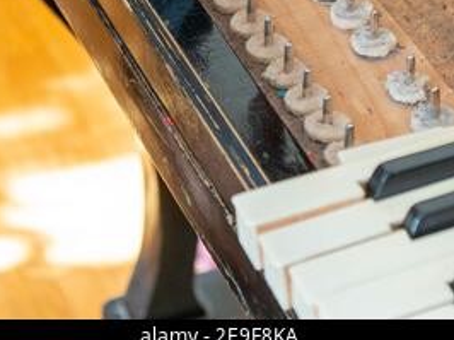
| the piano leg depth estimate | 10.4 feet |
